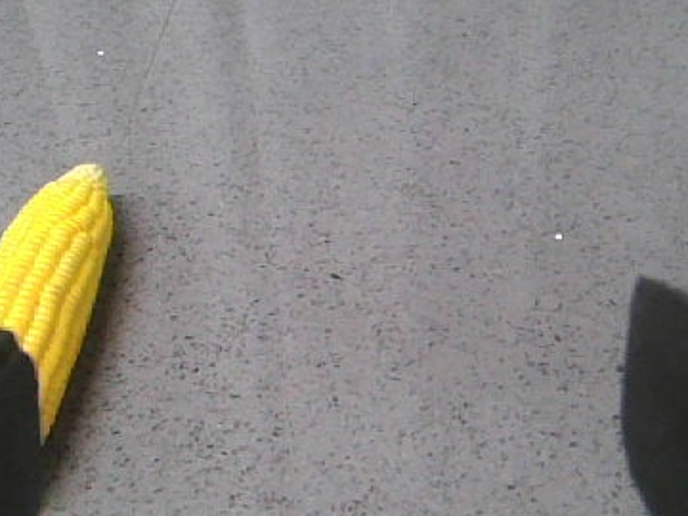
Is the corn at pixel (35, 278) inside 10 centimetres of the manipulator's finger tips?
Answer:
no
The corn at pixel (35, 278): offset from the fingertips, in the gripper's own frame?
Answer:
left: 11.7 centimetres, then down: 11.5 centimetres, then forward: 23.1 centimetres
